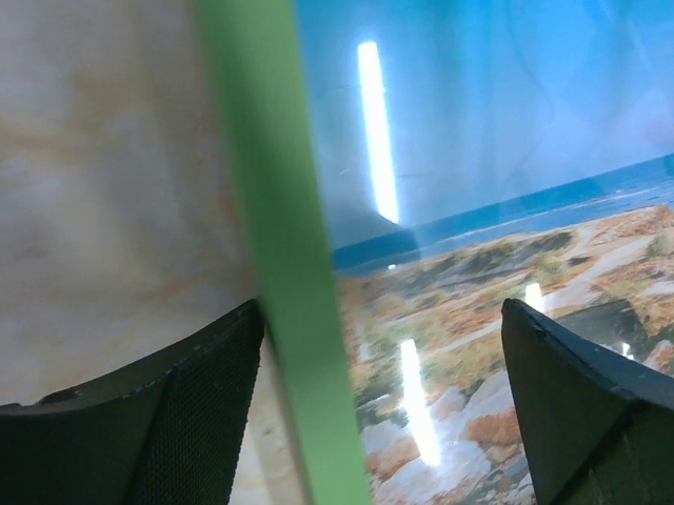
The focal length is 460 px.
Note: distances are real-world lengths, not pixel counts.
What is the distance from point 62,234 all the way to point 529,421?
13.3cm

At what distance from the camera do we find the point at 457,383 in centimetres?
20.2

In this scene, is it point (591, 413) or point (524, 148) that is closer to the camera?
point (591, 413)

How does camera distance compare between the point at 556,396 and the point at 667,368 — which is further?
the point at 667,368

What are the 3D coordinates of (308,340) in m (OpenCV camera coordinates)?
(-0.009, 0.030, 0.155)

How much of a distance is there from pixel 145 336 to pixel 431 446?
0.139m

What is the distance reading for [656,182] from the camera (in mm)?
202

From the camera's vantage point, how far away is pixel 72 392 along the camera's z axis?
82 mm

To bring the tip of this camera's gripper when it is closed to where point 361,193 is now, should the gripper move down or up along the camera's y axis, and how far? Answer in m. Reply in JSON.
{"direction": "up", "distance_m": 0.039}

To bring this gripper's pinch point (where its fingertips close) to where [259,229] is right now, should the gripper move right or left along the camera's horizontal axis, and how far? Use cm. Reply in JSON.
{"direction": "left", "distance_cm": 3.7}

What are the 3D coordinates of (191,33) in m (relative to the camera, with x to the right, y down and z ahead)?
(-0.037, -0.057, 0.121)

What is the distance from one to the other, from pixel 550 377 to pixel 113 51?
0.132 m

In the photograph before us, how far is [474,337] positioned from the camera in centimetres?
19.6

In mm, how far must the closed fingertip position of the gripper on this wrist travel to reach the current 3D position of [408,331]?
38

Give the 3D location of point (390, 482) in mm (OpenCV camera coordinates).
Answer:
(25, 107, 210)

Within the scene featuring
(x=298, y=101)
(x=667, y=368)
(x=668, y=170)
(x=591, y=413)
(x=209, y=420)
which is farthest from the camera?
(x=667, y=368)

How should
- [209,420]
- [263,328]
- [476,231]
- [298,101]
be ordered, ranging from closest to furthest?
1. [209,420]
2. [298,101]
3. [263,328]
4. [476,231]

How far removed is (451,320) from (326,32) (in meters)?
0.119

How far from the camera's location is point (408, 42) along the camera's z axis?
140 millimetres

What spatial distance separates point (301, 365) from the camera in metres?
0.157

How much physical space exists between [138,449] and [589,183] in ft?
0.622

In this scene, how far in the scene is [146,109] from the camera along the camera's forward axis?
125 mm

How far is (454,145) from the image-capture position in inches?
6.24

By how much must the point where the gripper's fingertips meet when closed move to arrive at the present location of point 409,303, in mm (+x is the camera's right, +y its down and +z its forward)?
(13, 1, 29)

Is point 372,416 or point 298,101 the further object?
point 372,416

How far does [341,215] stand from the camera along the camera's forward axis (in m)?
0.153

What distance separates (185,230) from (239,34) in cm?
5.7
